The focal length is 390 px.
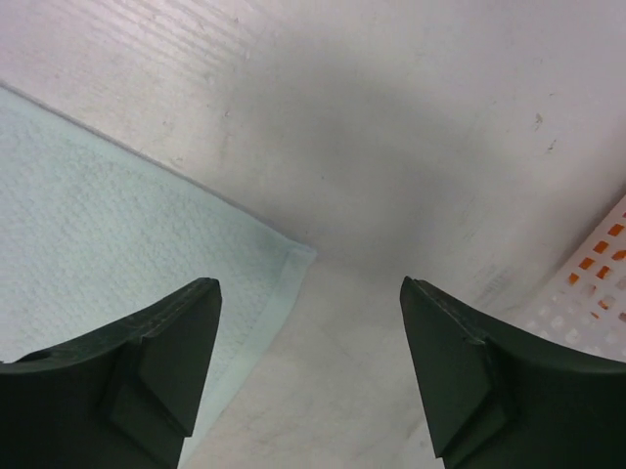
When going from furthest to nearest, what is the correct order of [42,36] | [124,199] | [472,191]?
[472,191]
[124,199]
[42,36]

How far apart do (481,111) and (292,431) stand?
0.21m

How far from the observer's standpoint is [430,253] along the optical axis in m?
0.20

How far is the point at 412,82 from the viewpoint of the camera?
0.17 m

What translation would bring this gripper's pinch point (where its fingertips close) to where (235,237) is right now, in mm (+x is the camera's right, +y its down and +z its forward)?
(-34, -16, 37)

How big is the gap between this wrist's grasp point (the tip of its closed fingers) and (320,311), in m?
0.07

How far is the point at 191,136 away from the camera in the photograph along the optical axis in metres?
0.17

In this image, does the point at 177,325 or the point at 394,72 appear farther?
the point at 394,72

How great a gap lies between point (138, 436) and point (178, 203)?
113 millimetres

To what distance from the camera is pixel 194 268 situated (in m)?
0.19

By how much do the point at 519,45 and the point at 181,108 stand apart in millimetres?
149

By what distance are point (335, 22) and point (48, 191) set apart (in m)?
0.14

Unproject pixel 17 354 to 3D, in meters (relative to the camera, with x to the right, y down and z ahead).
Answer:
(-0.150, 0.062, 0.195)

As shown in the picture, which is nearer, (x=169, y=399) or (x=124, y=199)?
(x=169, y=399)

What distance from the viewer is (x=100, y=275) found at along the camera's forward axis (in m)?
0.18

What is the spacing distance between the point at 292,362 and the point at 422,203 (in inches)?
4.48

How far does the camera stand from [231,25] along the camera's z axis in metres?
0.15

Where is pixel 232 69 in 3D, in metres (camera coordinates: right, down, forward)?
(-0.032, -0.067, 0.157)

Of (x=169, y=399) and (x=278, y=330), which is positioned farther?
(x=278, y=330)

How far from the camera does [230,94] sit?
0.526 ft

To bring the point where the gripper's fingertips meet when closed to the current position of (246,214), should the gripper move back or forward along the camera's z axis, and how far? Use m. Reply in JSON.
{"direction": "forward", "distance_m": 0.033}

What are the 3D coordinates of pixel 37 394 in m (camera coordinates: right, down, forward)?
(-0.038, 0.022, 0.052)

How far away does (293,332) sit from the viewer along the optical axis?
21.3cm

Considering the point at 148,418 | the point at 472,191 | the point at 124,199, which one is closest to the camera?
the point at 148,418

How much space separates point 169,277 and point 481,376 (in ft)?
0.50

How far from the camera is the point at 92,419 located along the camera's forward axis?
65mm

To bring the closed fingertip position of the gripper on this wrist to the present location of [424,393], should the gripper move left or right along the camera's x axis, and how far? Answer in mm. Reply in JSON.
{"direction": "right", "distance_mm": 39}
